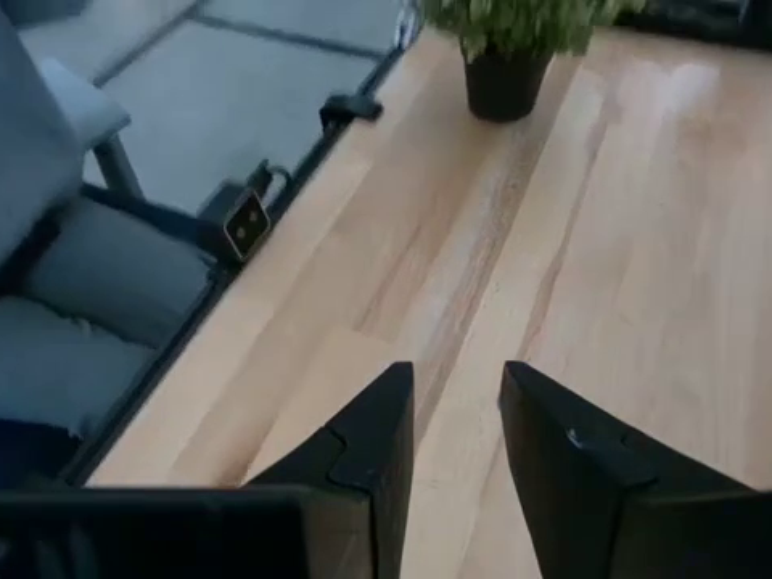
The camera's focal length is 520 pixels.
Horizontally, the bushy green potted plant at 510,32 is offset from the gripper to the right.
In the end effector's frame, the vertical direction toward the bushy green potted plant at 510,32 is up.
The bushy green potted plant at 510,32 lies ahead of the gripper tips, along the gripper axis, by 34.1 cm.
